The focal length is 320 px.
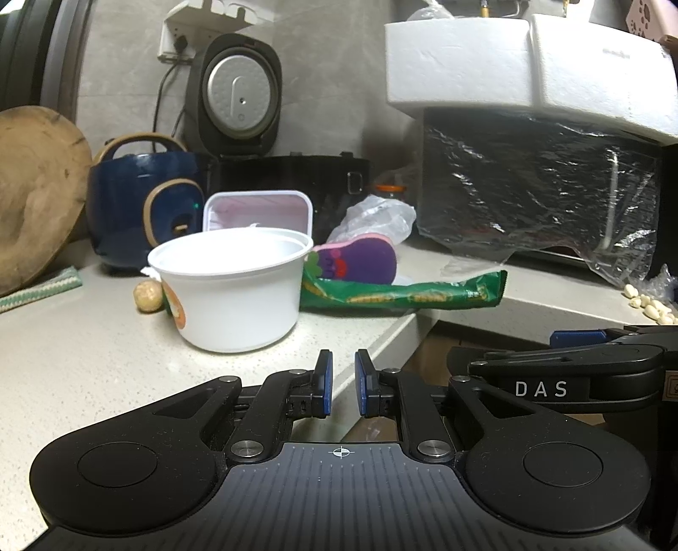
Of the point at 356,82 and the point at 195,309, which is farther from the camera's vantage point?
the point at 356,82

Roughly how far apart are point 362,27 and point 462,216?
0.569 m

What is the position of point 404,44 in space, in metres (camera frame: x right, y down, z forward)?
(0.115, -0.418, 0.441)

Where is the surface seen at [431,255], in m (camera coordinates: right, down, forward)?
(0.166, -0.044, 0.561)

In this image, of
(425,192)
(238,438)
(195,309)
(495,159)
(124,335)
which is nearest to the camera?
(238,438)

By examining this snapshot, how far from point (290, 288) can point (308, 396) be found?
0.548 ft

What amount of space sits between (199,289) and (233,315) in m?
0.033

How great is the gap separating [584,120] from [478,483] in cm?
52.9

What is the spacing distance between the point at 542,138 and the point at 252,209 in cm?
47.2

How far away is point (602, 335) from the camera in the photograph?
16.4cm

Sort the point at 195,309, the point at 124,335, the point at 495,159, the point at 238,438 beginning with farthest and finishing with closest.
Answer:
the point at 495,159 > the point at 124,335 > the point at 195,309 > the point at 238,438

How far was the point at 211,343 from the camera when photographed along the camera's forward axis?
0.239 m

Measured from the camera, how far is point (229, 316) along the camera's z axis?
22.8 centimetres

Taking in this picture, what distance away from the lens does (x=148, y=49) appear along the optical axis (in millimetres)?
471

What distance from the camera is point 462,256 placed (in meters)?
0.552

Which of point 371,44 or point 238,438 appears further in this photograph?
point 371,44

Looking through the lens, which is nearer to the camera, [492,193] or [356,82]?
[492,193]

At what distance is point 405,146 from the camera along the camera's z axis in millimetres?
746

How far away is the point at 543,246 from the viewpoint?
451 millimetres

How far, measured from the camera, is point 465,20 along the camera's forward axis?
37.3 cm

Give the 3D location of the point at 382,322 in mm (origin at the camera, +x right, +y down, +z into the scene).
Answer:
(42, 42, 309)

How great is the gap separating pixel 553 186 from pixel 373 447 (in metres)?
0.512

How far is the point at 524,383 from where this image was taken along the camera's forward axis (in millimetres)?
116
